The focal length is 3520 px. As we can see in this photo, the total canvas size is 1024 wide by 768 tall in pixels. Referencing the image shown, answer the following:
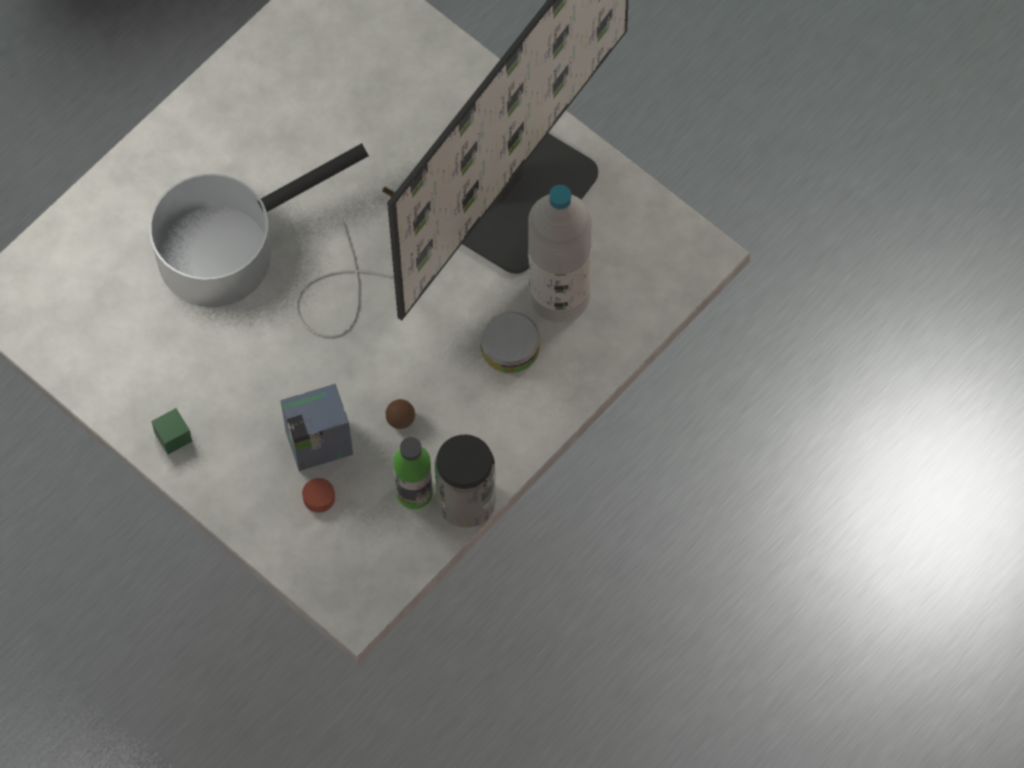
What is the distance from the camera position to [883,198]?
20.303 feet

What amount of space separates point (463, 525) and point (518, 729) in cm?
94.2

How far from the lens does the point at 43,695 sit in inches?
229.00

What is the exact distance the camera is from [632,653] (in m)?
5.838

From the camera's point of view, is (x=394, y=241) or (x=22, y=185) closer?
(x=394, y=241)

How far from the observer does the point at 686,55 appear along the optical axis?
631.3 centimetres

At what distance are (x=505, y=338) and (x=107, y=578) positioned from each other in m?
1.176

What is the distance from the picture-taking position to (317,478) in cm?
494.5

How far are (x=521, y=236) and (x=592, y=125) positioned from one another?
117.5cm

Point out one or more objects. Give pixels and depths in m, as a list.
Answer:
- cylinder (318, 495): 4.934 m
- ball (400, 414): 4.962 m

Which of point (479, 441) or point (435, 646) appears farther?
point (435, 646)

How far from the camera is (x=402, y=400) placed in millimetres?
4975

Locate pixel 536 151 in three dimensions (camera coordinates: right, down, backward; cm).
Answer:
(3.6, -34.1, -517.1)

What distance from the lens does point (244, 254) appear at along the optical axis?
511.2 centimetres

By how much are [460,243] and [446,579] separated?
1014 millimetres

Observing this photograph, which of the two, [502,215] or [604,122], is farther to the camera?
[604,122]

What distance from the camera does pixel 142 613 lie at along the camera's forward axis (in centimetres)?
587.6

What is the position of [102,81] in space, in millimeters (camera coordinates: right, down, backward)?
(-733, -541, -6302)
